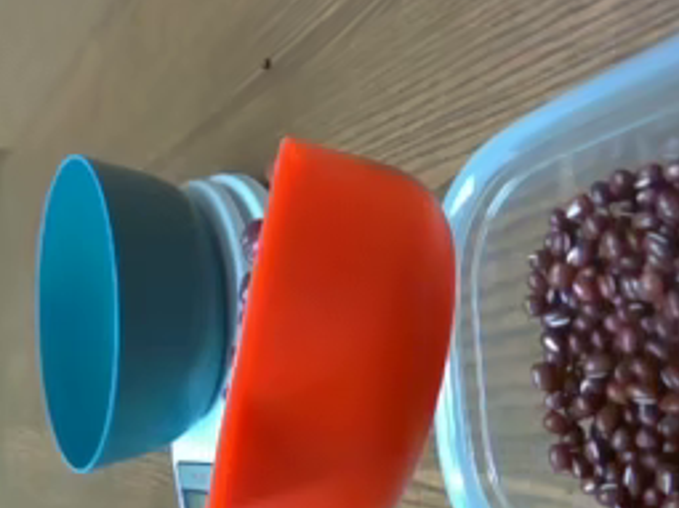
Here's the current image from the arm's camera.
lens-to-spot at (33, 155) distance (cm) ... 99.1
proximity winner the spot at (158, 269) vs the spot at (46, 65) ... spot at (158, 269)
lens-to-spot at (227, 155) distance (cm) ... 52.4
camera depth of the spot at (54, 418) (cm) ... 47.9
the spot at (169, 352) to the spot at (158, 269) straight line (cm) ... 3.8
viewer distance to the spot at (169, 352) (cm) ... 39.0
